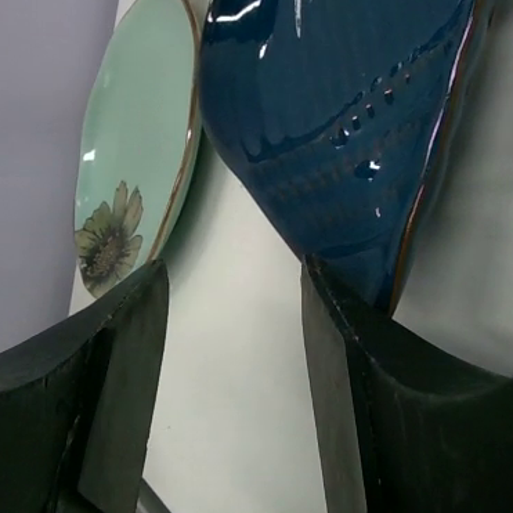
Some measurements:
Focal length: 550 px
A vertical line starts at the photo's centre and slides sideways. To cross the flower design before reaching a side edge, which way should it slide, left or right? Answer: left
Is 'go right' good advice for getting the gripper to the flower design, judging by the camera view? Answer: no
